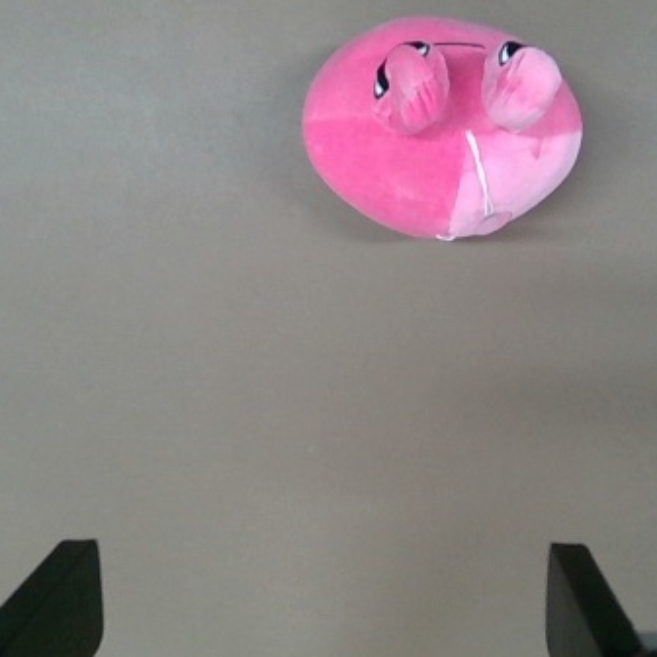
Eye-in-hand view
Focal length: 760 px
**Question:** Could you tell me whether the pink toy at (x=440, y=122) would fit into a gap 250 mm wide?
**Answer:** yes

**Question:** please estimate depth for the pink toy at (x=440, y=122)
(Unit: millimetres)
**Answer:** approx. 464 mm

